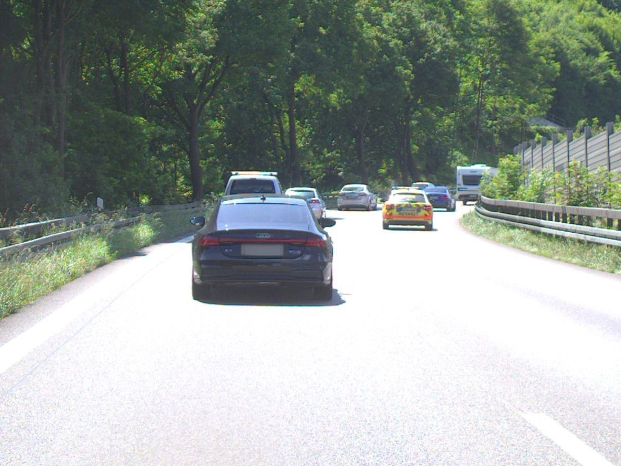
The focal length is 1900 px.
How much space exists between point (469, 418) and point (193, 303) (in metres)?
11.8

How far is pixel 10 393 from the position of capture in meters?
13.7

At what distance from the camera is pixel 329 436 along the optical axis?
1156cm

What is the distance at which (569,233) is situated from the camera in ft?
169

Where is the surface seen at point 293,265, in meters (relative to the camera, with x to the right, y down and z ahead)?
(-0.21, 0.41, 23.78)

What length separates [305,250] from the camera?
78.8 feet

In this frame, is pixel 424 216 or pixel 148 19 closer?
pixel 424 216

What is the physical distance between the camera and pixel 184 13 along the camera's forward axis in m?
69.7

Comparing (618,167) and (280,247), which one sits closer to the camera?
(280,247)

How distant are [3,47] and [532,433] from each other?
191 ft

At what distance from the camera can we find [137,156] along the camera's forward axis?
208ft

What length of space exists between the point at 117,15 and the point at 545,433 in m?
62.9

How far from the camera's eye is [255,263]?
2384 cm

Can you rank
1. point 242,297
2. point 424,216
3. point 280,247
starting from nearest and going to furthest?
point 280,247
point 242,297
point 424,216

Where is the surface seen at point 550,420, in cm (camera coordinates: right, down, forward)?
(156, 121, 1243)

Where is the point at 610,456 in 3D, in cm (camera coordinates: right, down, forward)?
(171, 127, 1089)

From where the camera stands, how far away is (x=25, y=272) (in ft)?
74.0

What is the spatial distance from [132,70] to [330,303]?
2176 inches

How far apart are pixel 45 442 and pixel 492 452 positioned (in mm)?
2621

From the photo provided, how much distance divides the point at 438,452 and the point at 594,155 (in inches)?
1859

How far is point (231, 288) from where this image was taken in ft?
79.4

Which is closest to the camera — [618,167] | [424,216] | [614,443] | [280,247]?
[614,443]
